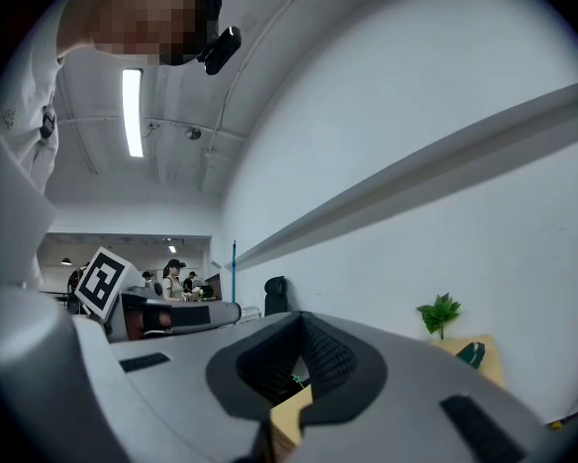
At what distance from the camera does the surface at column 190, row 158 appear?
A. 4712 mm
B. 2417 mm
B.
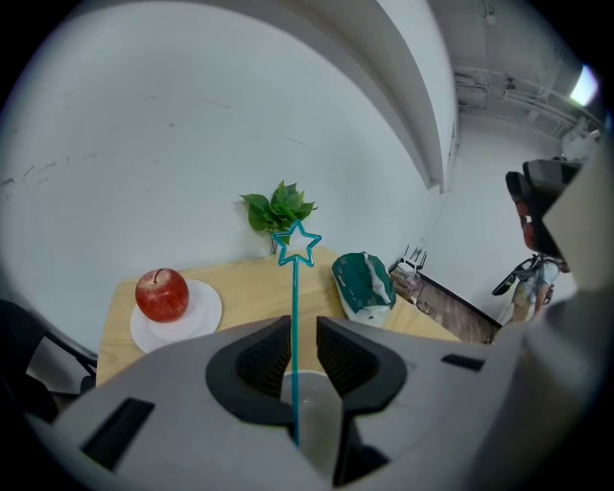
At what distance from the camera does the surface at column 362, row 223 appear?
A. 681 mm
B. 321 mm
A.
